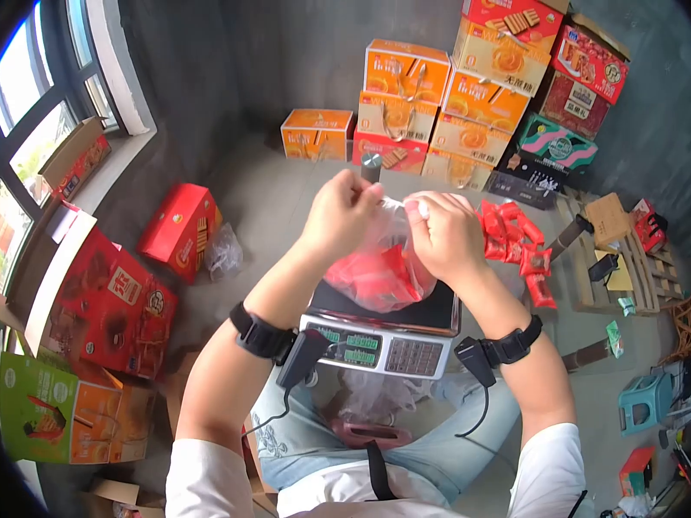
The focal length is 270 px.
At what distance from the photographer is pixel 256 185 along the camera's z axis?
149.7cm

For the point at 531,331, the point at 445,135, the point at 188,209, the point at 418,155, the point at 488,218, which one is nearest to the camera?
the point at 531,331

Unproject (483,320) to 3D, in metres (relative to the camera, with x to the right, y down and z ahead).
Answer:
(0.157, 0.071, 0.268)

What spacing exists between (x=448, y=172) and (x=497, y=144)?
0.344m

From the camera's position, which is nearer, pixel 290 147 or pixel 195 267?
pixel 195 267

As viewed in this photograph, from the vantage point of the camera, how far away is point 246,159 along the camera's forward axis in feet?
5.070

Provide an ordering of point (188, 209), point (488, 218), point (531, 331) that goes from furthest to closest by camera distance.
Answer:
1. point (188, 209)
2. point (488, 218)
3. point (531, 331)

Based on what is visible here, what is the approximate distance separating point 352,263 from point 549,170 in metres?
1.513

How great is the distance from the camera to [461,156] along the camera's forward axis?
128.6cm

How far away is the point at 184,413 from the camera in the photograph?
22.3 cm

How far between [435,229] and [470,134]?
1.202 metres

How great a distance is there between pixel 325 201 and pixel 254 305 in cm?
12.9

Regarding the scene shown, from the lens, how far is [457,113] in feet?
3.506

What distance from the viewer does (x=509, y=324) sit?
251 mm

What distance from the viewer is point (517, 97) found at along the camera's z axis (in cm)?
86.0

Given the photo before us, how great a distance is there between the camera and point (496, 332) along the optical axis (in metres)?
0.260

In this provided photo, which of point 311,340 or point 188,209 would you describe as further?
point 188,209

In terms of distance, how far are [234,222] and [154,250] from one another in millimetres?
493

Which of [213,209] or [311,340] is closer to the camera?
[311,340]

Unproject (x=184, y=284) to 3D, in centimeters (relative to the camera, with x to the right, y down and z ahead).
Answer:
(-76.0, 12.4, 108.3)

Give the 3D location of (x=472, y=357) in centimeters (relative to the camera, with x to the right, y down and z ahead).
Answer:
(15.2, 12.0, 27.8)

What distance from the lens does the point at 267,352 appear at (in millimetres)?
240

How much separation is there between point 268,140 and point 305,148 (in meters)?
0.314
